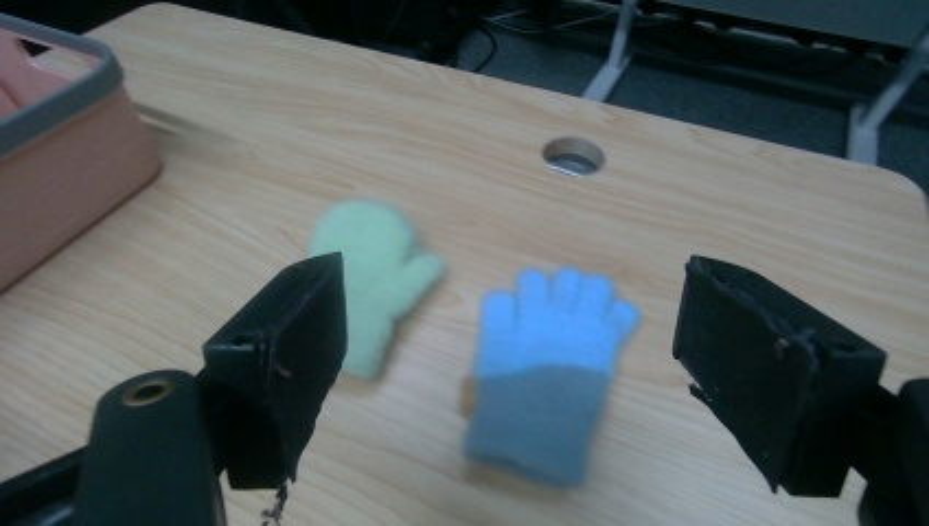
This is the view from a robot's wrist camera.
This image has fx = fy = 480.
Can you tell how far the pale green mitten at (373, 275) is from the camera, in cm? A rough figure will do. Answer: 27
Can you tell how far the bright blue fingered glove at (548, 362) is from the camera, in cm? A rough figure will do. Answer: 25
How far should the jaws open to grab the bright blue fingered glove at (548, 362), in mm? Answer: 69
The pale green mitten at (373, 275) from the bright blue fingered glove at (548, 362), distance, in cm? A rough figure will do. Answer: 11
